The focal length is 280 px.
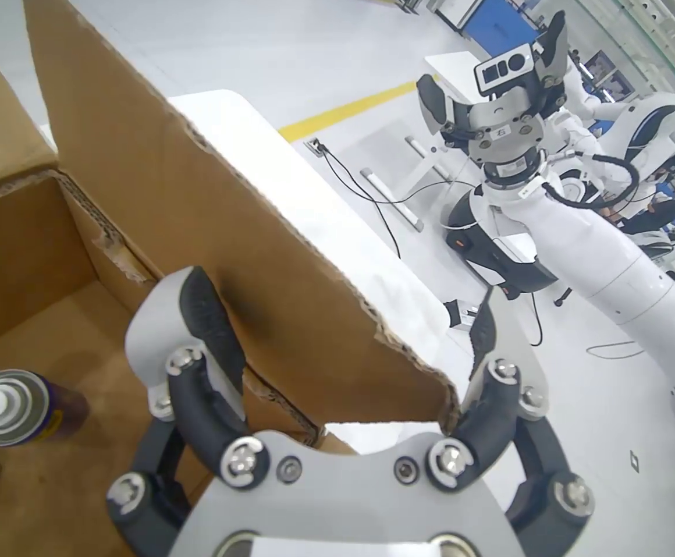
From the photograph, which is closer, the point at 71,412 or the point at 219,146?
the point at 71,412

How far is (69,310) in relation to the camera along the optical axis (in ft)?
0.85

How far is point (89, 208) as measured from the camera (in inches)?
6.55

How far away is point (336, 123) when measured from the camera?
5.556ft

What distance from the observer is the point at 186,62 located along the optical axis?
1.31 m

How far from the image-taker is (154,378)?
0.08 metres

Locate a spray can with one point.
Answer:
(3,400)

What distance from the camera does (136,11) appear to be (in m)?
1.31

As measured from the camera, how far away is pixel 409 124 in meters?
2.19

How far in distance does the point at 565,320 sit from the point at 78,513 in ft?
8.62

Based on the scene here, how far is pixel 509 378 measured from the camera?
0.08m

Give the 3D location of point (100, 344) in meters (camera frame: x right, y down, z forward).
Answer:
(-0.222, 0.062, 0.259)

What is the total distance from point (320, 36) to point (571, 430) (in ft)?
10.87

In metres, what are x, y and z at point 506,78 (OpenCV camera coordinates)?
(0.195, -0.233, 0.297)

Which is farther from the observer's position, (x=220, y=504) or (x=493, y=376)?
(x=493, y=376)

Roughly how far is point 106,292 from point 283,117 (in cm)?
148.8

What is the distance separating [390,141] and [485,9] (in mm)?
5602
